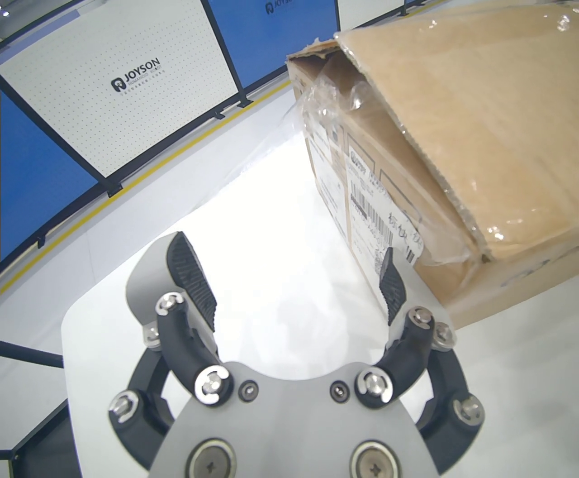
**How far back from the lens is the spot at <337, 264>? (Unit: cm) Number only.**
24.8

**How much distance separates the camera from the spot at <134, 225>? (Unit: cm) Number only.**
150.6

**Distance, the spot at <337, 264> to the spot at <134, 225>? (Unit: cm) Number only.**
174.4

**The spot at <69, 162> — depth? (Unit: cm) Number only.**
156.0

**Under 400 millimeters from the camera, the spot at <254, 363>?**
yes

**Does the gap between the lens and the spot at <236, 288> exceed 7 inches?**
yes

